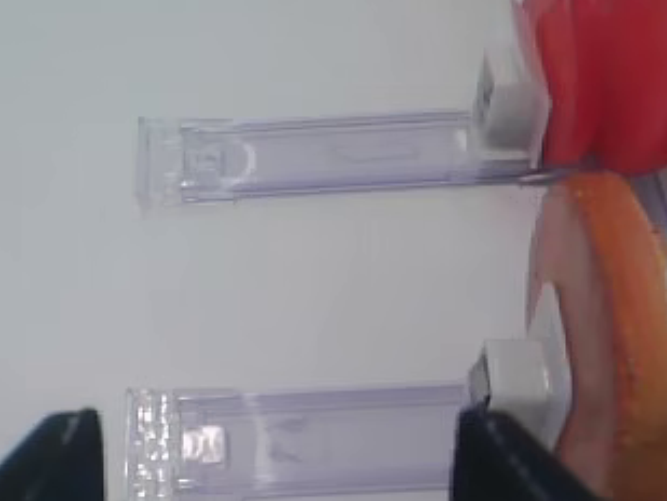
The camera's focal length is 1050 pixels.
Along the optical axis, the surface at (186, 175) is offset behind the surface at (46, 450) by 29 cm.
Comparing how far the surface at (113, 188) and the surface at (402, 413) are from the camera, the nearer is the surface at (402, 413).
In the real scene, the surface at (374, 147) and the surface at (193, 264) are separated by 8 cm, point to point.
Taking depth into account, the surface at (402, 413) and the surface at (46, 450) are 24 cm apart.
